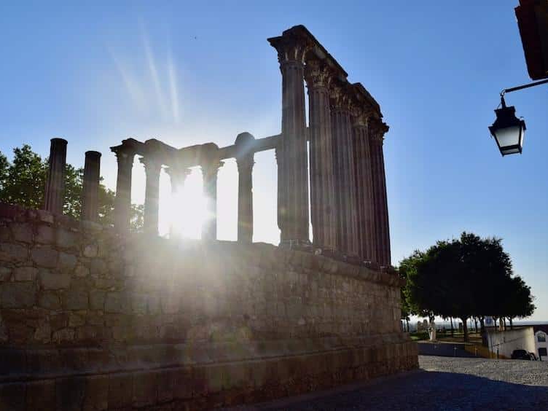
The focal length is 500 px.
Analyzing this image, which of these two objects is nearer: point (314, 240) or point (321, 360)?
point (321, 360)

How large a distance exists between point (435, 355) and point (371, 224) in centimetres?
1551

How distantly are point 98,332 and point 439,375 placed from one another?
1299 cm

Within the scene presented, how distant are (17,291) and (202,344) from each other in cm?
340

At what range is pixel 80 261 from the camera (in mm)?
6555

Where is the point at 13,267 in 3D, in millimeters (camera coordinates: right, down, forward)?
(-3032, 716, 5798)

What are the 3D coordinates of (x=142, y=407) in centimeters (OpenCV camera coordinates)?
(-179, 275, 677)

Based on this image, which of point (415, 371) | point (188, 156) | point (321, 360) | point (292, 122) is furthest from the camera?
point (188, 156)

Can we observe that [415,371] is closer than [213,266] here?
No

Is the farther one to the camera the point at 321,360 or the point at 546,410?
the point at 321,360

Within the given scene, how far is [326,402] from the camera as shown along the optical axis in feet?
31.1

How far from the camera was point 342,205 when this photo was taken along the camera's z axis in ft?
59.8

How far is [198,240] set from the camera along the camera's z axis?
861cm

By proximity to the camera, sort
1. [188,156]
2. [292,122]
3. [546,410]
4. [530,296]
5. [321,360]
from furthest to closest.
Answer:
[530,296], [188,156], [292,122], [321,360], [546,410]

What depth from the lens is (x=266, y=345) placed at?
384 inches

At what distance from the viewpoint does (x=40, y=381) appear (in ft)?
18.3

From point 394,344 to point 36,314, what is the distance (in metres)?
13.0

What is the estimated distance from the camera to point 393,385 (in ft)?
42.1

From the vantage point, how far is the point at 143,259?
748 centimetres

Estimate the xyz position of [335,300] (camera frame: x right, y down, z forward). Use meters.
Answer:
(1.62, 2.50, 13.11)

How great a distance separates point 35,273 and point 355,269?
9.89 meters

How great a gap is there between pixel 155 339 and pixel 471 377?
39.4 feet

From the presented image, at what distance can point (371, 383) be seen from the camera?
13.1 meters
